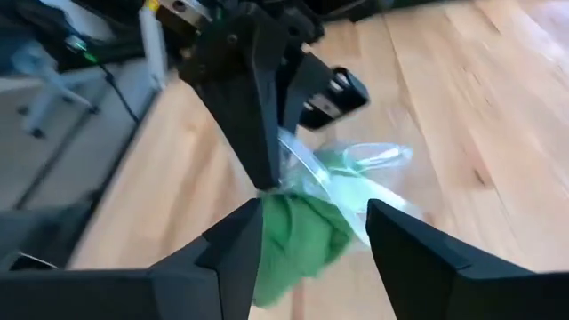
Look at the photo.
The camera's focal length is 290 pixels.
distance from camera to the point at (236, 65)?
13.7 centimetres
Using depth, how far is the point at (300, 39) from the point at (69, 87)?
260.2 centimetres
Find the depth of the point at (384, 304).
20.6 centimetres
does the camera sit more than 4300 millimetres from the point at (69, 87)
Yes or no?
no
